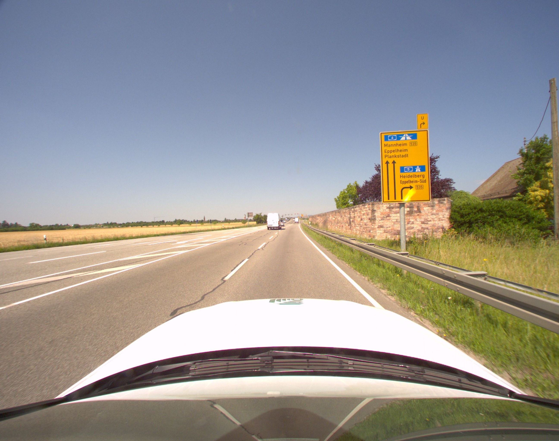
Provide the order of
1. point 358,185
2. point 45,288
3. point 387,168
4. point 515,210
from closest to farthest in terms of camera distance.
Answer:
point 45,288 < point 387,168 < point 515,210 < point 358,185

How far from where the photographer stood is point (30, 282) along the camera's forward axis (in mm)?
5325

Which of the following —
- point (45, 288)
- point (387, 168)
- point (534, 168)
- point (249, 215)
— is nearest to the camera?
point (45, 288)

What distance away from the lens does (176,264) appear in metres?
7.32

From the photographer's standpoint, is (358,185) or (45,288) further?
(358,185)

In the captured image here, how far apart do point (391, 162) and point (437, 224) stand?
5.71m

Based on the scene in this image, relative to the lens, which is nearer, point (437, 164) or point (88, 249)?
point (88, 249)

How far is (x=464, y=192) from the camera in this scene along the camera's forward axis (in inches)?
664

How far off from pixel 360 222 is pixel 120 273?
13280 mm

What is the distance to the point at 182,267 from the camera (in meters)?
6.99

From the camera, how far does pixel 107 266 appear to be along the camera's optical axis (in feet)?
23.5

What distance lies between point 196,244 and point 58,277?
804 cm

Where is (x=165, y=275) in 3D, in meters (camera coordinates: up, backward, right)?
(-1.57, -5.87, -3.31)

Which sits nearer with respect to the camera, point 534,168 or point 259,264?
point 259,264

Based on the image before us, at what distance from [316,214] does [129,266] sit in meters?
30.6

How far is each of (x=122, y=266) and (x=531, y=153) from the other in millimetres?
24947

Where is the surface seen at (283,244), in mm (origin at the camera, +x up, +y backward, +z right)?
(-1579, -12985, 16)

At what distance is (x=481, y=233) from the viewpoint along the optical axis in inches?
391

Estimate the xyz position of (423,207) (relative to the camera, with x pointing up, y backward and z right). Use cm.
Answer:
(67, -1174, 786)

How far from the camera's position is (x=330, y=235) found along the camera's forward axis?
12.7 metres

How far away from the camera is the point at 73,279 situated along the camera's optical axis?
548cm

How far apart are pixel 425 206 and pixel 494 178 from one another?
19.9m

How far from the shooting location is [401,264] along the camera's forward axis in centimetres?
454
